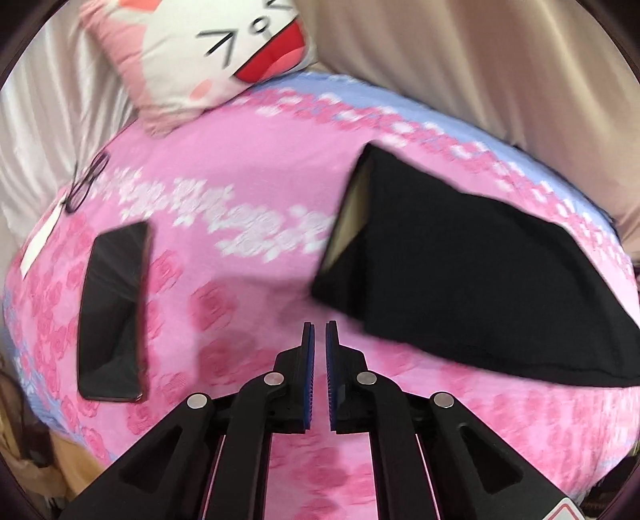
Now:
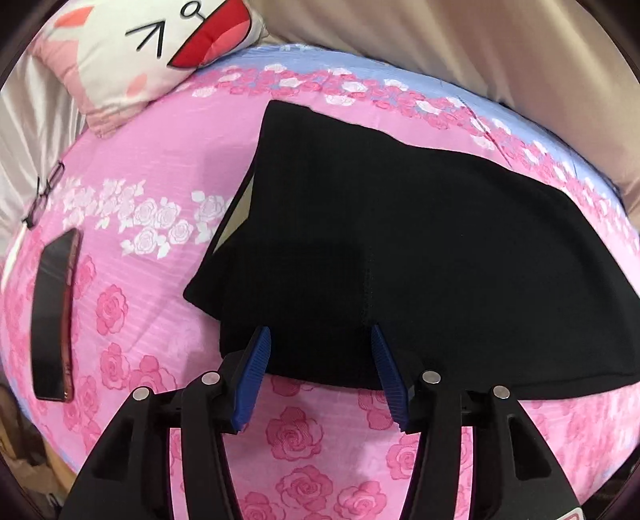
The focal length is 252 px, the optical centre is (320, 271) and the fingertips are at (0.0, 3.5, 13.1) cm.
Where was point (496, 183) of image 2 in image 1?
[510, 218]
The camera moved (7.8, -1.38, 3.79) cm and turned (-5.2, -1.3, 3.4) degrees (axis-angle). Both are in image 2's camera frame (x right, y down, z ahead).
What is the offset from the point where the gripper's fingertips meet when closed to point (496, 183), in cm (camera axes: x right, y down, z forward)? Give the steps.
Match in image 1: (510, 218)
Lens distortion: too large to triangulate
Estimated depth ≈ 18.5 cm
Right of the camera ≈ 16.7 cm
Down from the camera ≈ -8.4 cm
Offset = (right, down, depth) − fingertips = (16.7, -8.4, 18.5) − (0.0, 3.5, 13.1) = (16.7, -11.9, 5.4) cm
Between the fingers? no
